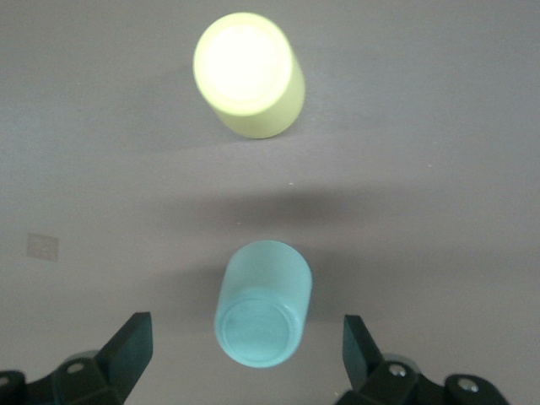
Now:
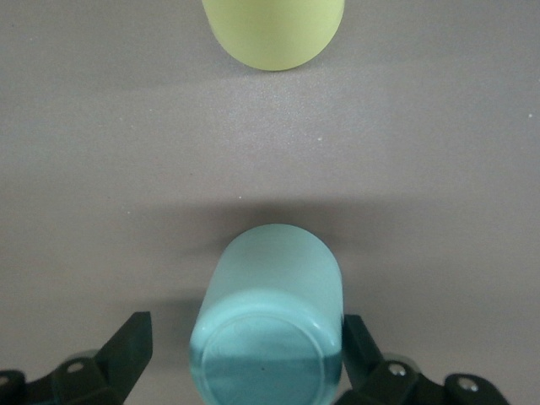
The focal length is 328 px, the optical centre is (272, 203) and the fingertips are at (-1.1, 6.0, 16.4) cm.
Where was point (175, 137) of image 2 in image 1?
[195, 171]
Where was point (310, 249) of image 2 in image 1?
[289, 259]
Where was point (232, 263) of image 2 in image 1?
[235, 267]
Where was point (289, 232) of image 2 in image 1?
[277, 246]
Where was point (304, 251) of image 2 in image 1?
[285, 261]
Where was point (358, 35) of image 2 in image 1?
[312, 118]
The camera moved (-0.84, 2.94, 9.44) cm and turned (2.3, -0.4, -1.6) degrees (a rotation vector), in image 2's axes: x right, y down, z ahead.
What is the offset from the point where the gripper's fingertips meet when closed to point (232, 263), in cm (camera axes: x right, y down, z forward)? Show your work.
In image 1: (235, 267)
Lens distortion: small, but the parallax is too slight for a reliable depth
Estimated depth ~ 15.2 cm
Right of the camera = (x - centre x) * depth / focal length = (232 - 272) * 15.2 / 328 = -1.9 cm
Down from the camera = (y - centre y) * depth / focal length = (263 - 203) * 15.2 / 328 = 2.8 cm
From the fingertips = (right, down, depth) - fingertips = (-1.9, 2.8, 15.2) - (-1.1, 6.0, 16.4) = (-0.8, -3.2, -1.2) cm
Is that point where the fingertips would close? no
